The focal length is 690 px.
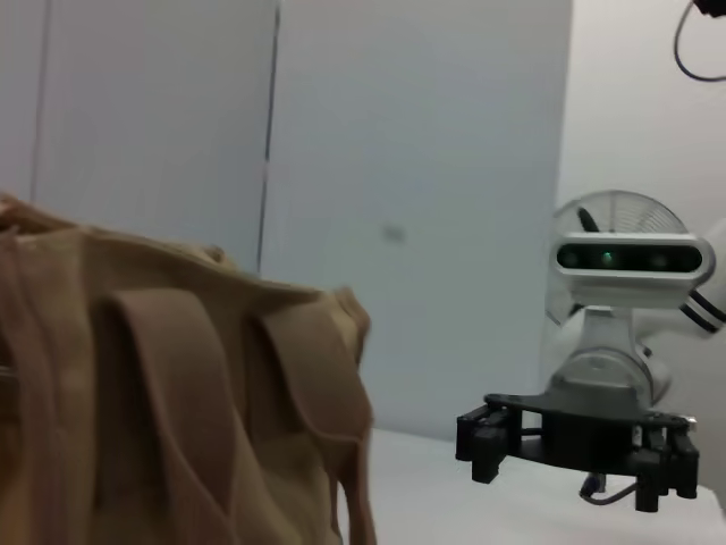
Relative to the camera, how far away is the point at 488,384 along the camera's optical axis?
0.881 m

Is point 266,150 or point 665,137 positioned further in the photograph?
point 665,137

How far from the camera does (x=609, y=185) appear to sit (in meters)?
1.603

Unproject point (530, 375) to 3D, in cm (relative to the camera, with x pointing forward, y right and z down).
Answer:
(85.6, 21.6, 12.3)

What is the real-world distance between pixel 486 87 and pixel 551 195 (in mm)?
163

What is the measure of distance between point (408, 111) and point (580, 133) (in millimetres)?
844

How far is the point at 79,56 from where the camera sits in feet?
2.278

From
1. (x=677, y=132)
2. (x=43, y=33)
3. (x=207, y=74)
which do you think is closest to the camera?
(x=43, y=33)

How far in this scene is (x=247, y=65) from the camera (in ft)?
3.309

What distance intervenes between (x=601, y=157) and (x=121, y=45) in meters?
1.190

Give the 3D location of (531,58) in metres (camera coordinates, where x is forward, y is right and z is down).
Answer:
(0.848, 0.214, -0.265)

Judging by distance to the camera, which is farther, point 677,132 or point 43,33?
point 677,132

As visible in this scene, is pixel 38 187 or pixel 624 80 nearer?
pixel 38 187

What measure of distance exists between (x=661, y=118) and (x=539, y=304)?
3.030ft

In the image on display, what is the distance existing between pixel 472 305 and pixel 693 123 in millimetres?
942

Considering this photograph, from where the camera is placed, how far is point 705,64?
4.870 ft

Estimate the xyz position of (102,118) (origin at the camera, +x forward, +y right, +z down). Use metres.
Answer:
(0.742, -0.269, -0.167)

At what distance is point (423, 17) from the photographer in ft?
3.019

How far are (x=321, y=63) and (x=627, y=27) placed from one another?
2.998 feet

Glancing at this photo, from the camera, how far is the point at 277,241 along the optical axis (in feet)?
3.390

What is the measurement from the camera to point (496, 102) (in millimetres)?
871

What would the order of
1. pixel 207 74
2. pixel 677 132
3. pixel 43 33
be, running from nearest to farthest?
pixel 43 33 < pixel 207 74 < pixel 677 132

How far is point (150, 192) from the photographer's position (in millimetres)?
825
